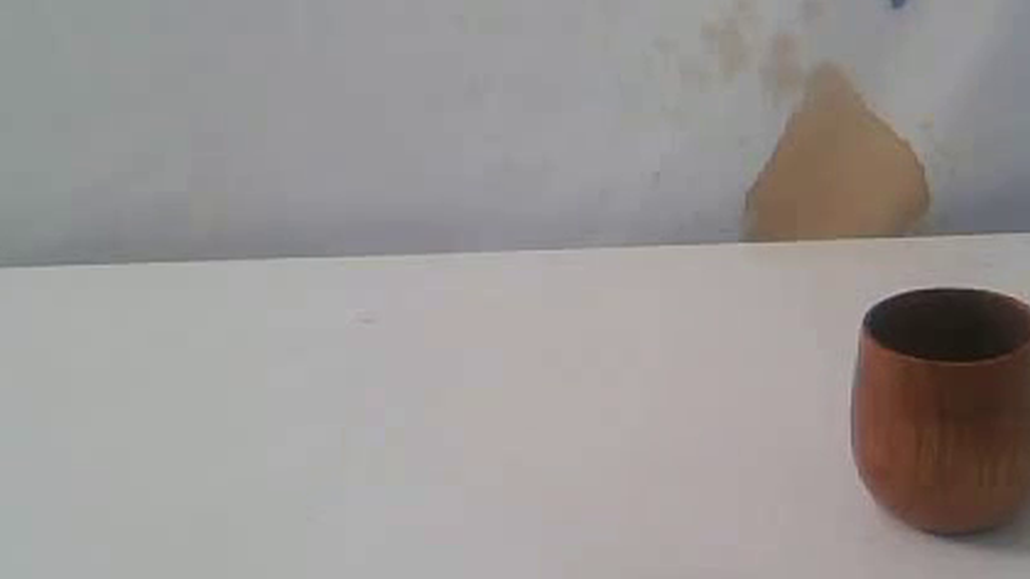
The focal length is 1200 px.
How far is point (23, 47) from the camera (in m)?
0.69
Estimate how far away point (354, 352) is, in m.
0.61
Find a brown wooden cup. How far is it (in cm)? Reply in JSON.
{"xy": [950, 398], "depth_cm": 41.1}
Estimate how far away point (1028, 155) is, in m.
0.69
